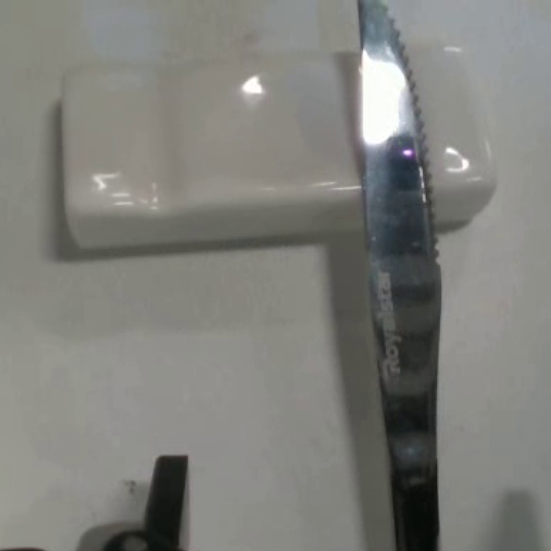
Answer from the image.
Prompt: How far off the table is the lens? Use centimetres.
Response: Roughly 21.5 centimetres.

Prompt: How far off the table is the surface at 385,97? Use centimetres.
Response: Roughly 2.2 centimetres.

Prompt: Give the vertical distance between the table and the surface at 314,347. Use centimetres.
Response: Roughly 0.0 centimetres.

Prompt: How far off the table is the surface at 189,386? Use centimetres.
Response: Roughly 0.0 centimetres.

